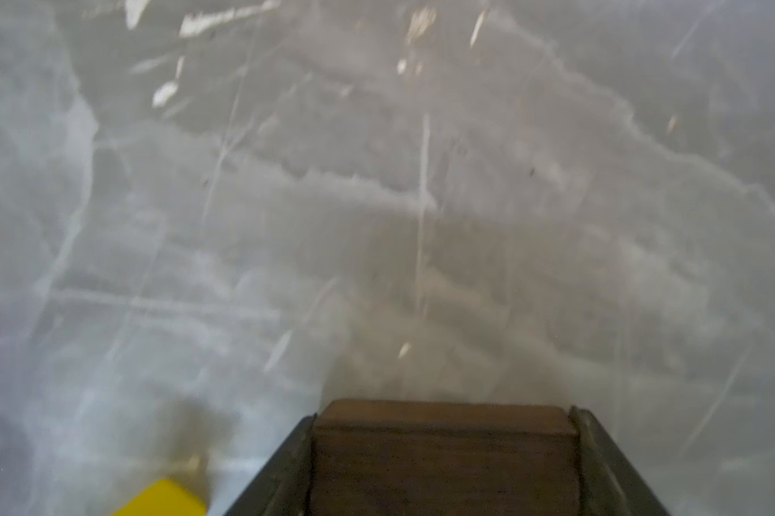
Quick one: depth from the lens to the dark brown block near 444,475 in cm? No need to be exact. Looks like 8 cm.
